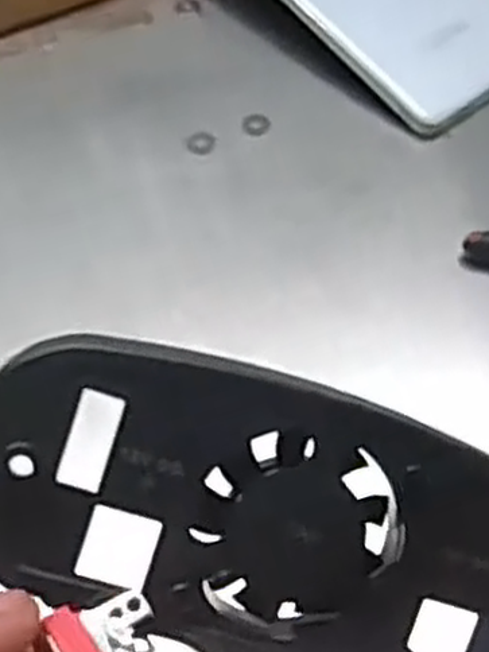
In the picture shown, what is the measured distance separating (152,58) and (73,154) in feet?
0.20

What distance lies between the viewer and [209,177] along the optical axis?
39.8 cm

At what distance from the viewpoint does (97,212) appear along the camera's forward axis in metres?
0.39

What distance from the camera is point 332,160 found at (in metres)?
0.40

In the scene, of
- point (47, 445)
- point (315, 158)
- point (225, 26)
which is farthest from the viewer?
point (225, 26)

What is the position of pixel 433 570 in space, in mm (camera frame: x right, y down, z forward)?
(34, 44, 173)

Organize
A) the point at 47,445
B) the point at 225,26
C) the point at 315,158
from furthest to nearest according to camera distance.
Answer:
the point at 225,26
the point at 315,158
the point at 47,445

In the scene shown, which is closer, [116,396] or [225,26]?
[116,396]

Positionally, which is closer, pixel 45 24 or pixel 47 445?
pixel 47 445

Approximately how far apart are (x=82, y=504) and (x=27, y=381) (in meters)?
0.02

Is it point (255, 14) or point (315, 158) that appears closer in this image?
point (315, 158)

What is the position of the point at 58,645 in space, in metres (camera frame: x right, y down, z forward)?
(-0.029, 0.050, 0.153)

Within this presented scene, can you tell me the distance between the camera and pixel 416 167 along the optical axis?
40.3 centimetres

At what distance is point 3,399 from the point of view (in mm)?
161

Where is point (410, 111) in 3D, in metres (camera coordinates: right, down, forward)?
(0.066, -0.084, 0.407)

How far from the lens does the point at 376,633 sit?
17.3 centimetres

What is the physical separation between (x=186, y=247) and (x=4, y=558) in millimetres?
225

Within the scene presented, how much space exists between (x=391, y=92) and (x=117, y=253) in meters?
0.13

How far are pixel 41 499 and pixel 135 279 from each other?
0.686 feet

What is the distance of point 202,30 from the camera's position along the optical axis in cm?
45.4

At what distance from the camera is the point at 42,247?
38.3 centimetres

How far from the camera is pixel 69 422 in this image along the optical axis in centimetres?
16.4

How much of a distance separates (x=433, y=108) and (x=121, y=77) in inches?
5.09
